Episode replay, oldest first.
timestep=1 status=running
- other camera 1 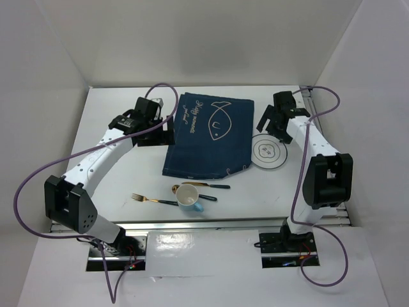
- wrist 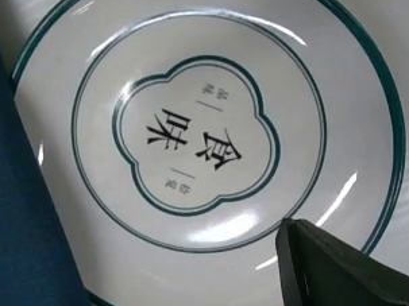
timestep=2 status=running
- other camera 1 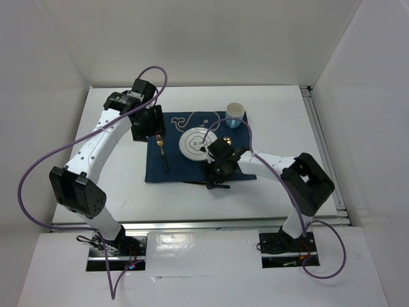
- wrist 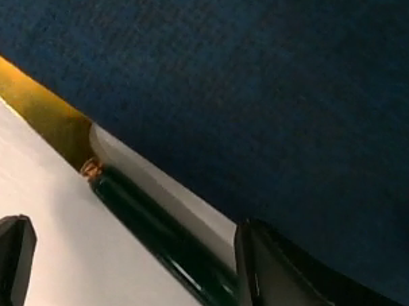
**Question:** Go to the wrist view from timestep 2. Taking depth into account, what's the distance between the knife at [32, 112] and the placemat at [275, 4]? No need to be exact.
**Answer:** Around 7 cm

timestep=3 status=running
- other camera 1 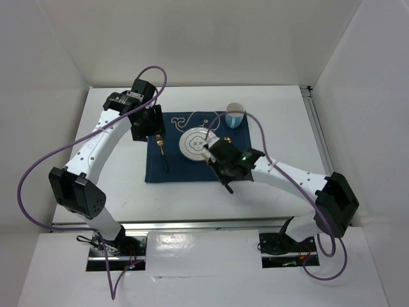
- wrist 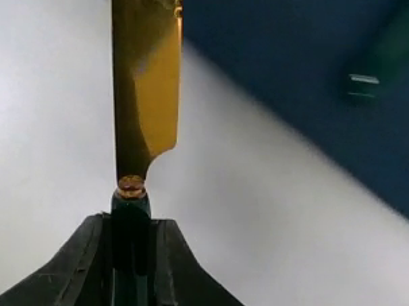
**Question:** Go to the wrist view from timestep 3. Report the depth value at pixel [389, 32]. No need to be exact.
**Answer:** Around 22 cm

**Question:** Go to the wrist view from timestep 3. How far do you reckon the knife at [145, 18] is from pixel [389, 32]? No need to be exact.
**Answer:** Around 14 cm

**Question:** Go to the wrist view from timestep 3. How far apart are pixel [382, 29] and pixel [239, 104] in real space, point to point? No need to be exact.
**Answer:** Around 6 cm

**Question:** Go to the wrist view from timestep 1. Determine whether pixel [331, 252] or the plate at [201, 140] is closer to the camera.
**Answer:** Pixel [331, 252]

